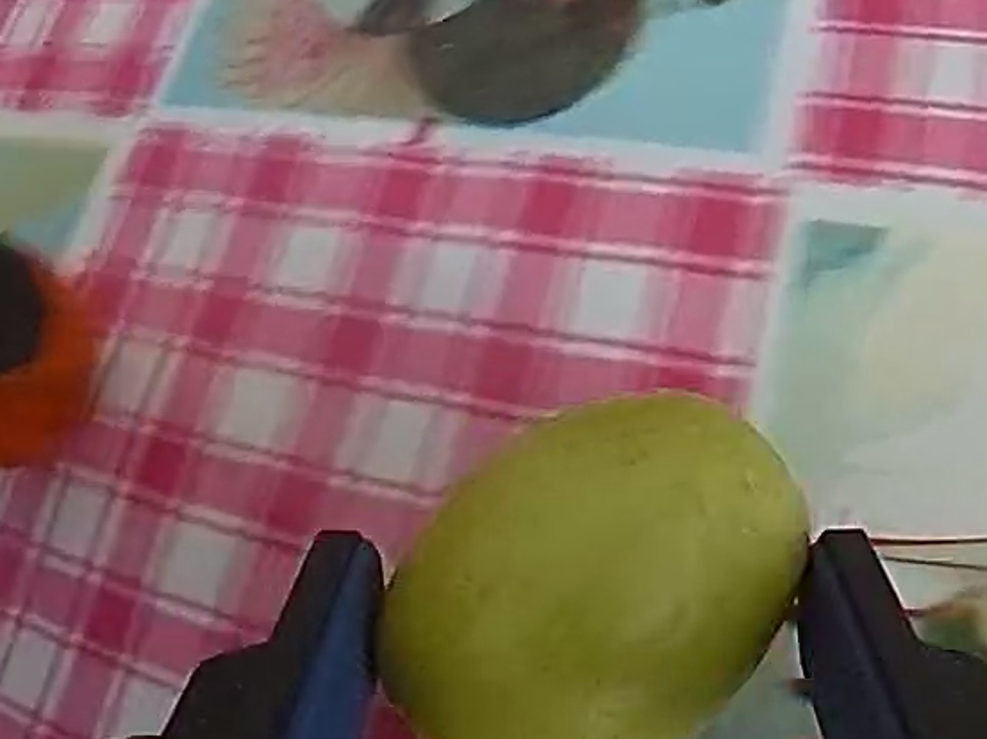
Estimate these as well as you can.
<question>What's the grasp width for the green fruit at column 600, row 584 in cm?</question>
<answer>About 5 cm</answer>
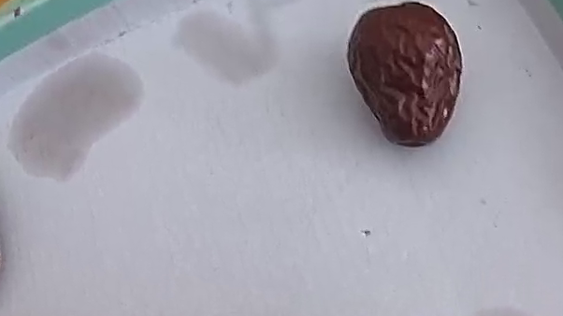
<question>What's the grasp width for the small dark fruit at column 404, row 55 in cm?</question>
<answer>About 3 cm</answer>
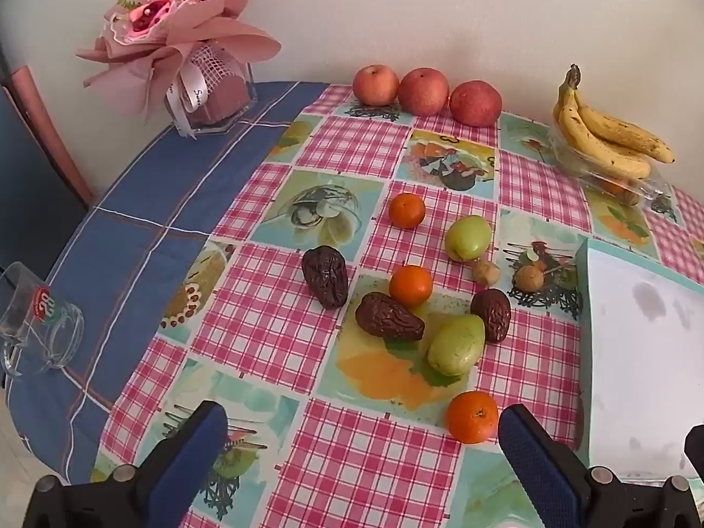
<question>What's the grasp width for the dark date at column 323, row 266 in cm?</question>
<answer>About 3 cm</answer>
